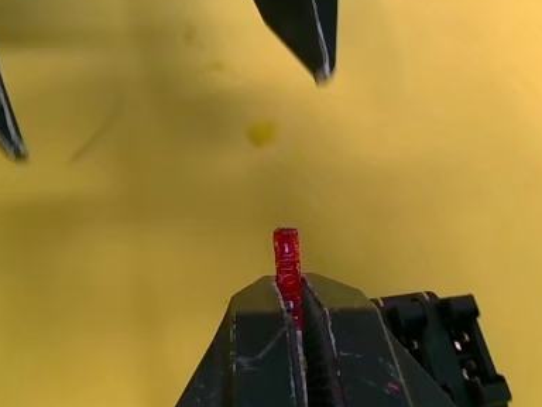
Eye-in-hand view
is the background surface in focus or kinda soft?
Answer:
It's soft and blurry, with little visible texture across the yellow surface.
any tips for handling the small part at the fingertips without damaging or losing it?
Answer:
Keep a light, steady grip and move slowly, since it's narrow and could twist or slip out.
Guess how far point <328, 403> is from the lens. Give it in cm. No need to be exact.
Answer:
~7 cm
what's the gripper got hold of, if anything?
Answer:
a small, shiny red piece
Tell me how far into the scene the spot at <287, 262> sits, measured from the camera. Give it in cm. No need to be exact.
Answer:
~10 cm
